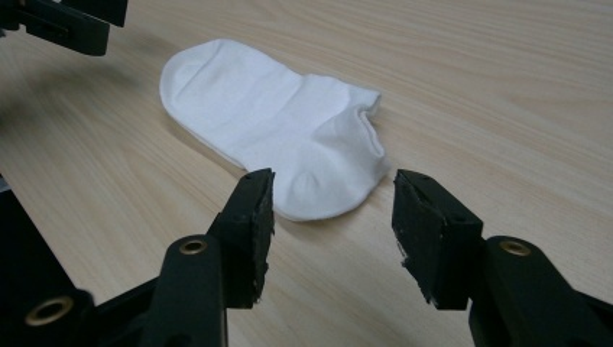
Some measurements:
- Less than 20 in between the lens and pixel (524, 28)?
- Yes
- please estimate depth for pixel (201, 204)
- About 7.2 in
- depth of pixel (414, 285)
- About 5.6 in
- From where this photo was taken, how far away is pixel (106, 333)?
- About 2.3 in
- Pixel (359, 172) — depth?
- About 6.7 in
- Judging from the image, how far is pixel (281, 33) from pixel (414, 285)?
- About 8.8 in
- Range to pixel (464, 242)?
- About 2.6 in
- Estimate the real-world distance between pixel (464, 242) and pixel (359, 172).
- About 4.2 in
